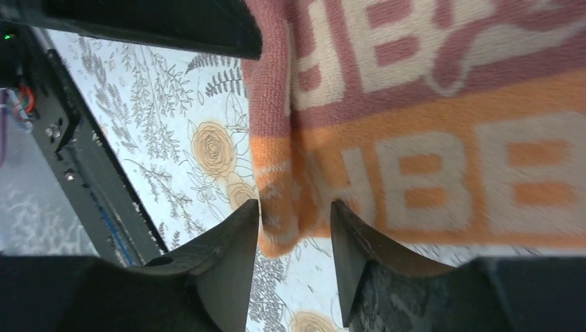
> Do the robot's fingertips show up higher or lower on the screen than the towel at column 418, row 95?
lower
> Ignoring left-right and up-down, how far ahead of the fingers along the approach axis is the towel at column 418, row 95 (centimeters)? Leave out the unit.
1.7
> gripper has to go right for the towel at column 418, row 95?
yep
